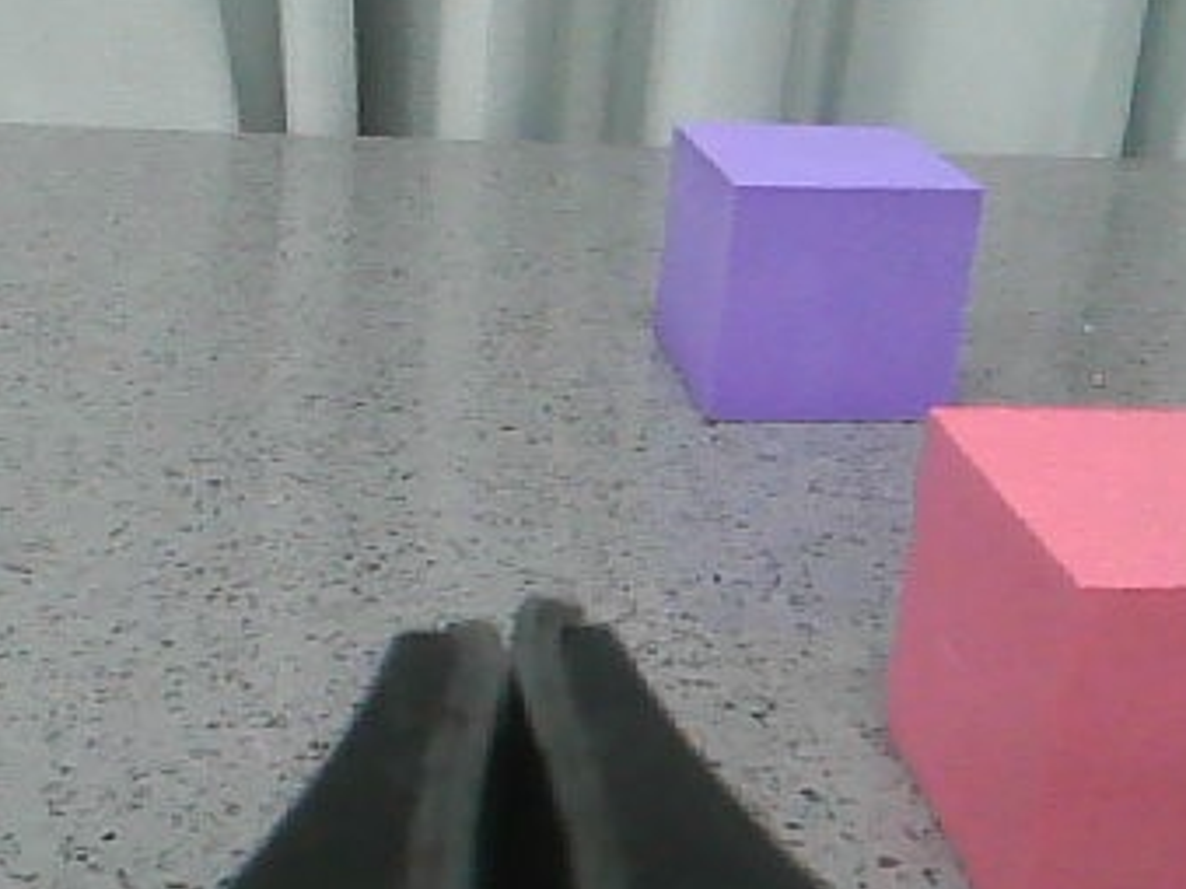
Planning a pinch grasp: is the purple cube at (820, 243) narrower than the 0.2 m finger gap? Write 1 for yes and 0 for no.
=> 1
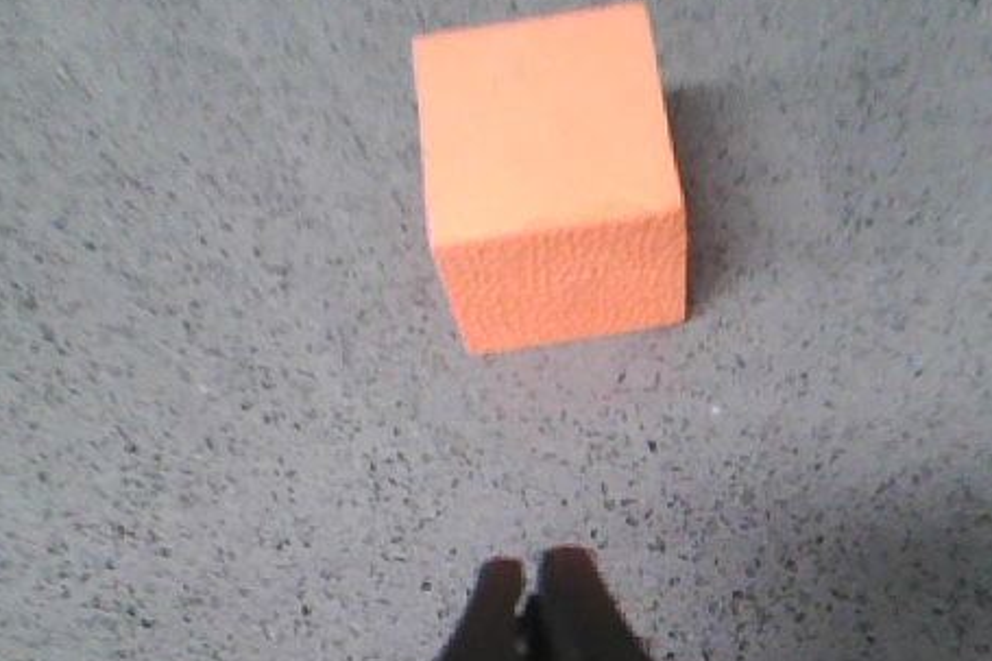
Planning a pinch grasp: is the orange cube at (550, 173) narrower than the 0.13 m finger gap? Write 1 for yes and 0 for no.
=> 1
